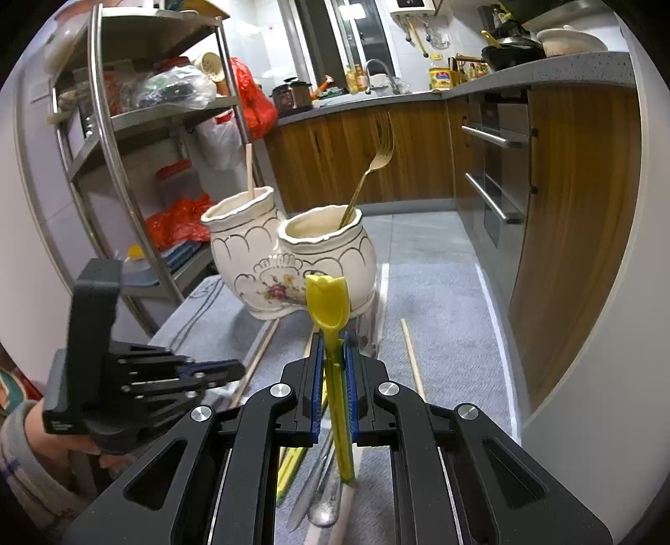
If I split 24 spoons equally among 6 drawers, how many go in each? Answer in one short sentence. Each drawer gets 4 spoons.
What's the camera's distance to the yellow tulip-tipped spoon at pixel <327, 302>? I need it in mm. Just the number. 104
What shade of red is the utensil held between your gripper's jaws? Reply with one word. Yellow
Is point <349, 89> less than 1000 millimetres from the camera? no
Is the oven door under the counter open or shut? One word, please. Shut
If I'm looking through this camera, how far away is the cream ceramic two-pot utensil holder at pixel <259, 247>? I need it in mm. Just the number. 237
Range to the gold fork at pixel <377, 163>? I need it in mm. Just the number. 230
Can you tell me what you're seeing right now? My gripper is holding a yellow utensil in front of a cream ceramic two-pot holder with a gold fork in it, with more utensils lying on a grey surface and a kitchen behind.
